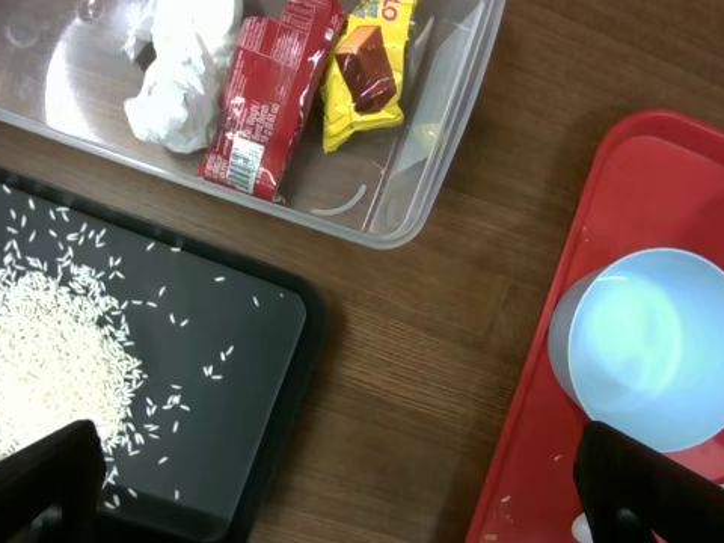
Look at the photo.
**I want to know how far the point at 44,71 is from the camera.
(A) 136 mm
(B) 286 mm
(C) 64 mm**
(B)

**Estimate the real-world distance between the point at 127,39 and the point at 677,337.
(A) 684 mm
(B) 236 mm
(C) 402 mm
(D) 139 mm**
(C)

**Is the point at 127,39 more distant from the camera than 610 mm?
(A) Yes
(B) No**
(B)

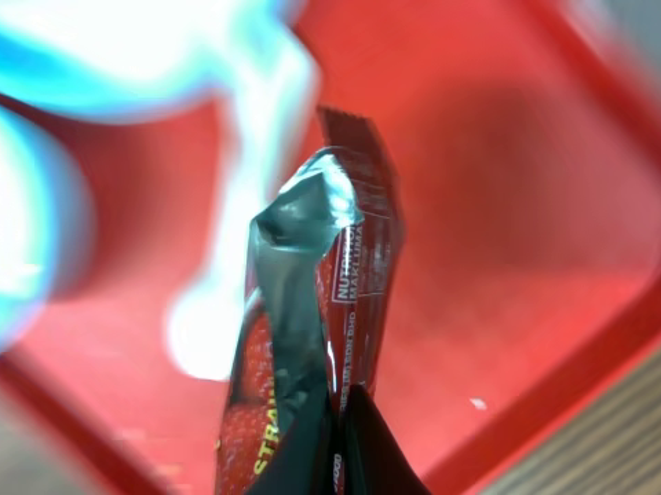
**I want to know how far the point at 590,139 is from the camera.
(A) 96 mm
(B) 186 mm**
(B)

**Estimate the real-world distance between the point at 116,277 and the point at 590,139.
(A) 31 mm
(B) 223 mm
(C) 60 mm
(D) 116 mm**
(B)

**Is the point at 116,277 more distant from the camera than 100 mm?
(A) No
(B) Yes**
(B)

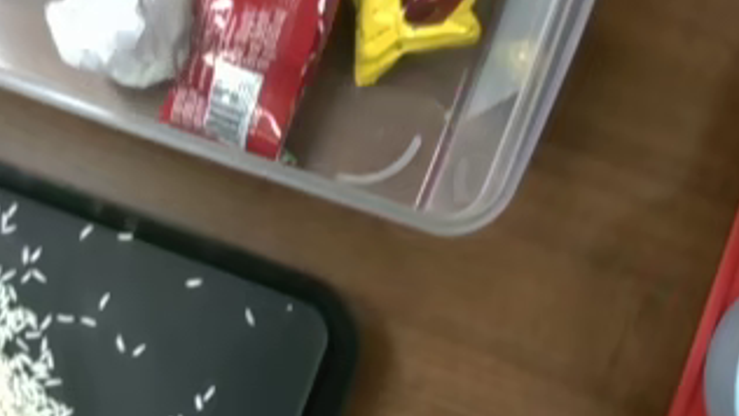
**I want to know how far the point at 424,307 is from the camera.
(A) 310 mm
(B) 77 mm
(C) 195 mm
(D) 123 mm**
(A)

**Estimate the real-world distance between the point at 424,307 and the point at 17,253.
(A) 161 mm
(B) 76 mm**
(A)

**Is the point at 153,50 more distant from the camera than 100 mm?
(A) Yes
(B) No**
(A)

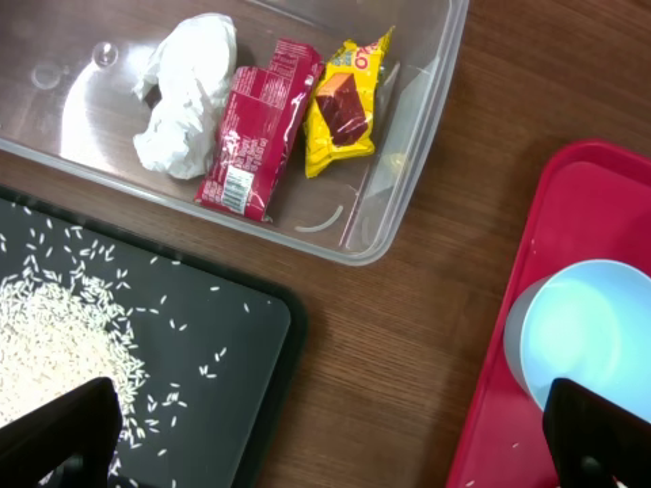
**I want to know how far the point at 205,247 is from the camera.
(A) 191 mm
(B) 313 mm**
(B)

**Estimate the real-world distance between the point at 600,460 and the point at 14,107.
(A) 375 mm
(B) 186 mm
(C) 92 mm
(D) 757 mm**
(A)

**Is the point at 414,209 more distant from the camera than 600 mm?
(A) Yes
(B) No**
(B)

